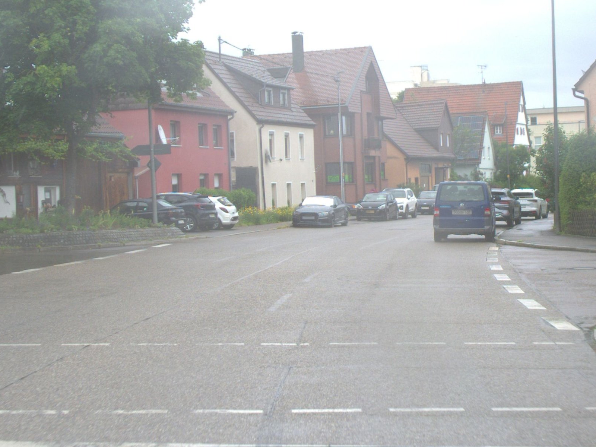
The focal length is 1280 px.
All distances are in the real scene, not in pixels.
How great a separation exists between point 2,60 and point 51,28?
1929 mm

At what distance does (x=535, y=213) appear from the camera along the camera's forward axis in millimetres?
64893

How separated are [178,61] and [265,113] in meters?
26.8

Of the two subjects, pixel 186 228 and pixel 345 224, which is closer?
pixel 186 228

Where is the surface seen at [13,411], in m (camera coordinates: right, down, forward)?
(-2.05, 1.35, 9.23)

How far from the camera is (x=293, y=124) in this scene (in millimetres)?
70228

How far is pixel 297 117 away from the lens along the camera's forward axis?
71.0 m

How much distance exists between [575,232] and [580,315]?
952 inches

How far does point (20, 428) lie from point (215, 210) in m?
42.2

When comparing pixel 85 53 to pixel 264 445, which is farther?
pixel 85 53

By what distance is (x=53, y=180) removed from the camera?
46714 millimetres

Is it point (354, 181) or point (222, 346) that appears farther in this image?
point (354, 181)

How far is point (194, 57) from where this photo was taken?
1570 inches

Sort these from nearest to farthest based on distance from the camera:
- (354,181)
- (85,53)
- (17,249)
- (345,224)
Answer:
(17,249), (85,53), (345,224), (354,181)

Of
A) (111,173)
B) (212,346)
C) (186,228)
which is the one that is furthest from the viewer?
(111,173)

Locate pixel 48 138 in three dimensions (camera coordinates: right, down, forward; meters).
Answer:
(-9.08, -3.06, 46.39)

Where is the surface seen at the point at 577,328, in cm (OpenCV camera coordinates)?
(334, 124, 1522)

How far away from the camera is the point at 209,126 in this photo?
197 feet

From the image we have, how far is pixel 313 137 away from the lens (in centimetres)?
7359

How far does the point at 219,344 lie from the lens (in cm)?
1333

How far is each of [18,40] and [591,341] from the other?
1066 inches

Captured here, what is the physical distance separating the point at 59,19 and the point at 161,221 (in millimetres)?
7825

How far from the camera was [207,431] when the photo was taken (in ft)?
27.7
